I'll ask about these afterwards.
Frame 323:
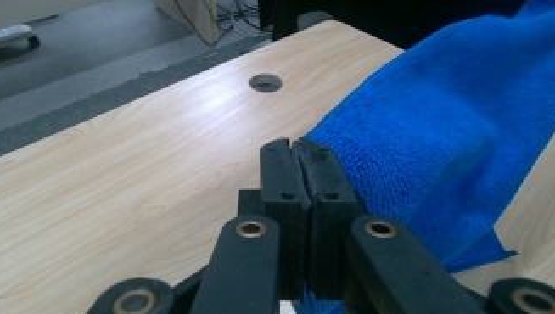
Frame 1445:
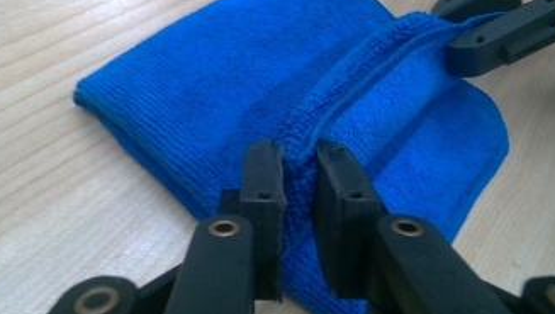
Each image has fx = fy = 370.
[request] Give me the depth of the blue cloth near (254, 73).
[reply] 15.8 centimeters.
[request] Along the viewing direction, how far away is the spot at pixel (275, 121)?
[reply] 15.0 centimeters.
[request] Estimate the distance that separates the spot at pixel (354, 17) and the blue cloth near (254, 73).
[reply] 6.9 centimeters.
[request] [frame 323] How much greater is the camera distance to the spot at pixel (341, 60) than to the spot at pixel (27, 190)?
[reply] 22.6 centimeters.
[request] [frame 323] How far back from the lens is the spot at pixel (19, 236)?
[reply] 34.1 centimeters.
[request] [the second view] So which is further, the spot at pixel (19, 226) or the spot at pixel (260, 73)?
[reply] The spot at pixel (260, 73).
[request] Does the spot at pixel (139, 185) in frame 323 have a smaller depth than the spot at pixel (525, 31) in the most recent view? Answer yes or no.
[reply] No.
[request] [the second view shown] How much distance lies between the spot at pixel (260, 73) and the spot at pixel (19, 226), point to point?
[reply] 10.7 centimeters.
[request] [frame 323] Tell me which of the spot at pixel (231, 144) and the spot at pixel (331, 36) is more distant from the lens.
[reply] The spot at pixel (331, 36).
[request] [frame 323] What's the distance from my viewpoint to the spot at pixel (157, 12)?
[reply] 201.9 centimeters.
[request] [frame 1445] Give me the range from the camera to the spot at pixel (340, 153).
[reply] 9.3 centimeters.
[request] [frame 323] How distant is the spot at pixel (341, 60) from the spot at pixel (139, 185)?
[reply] 38.2 centimeters.
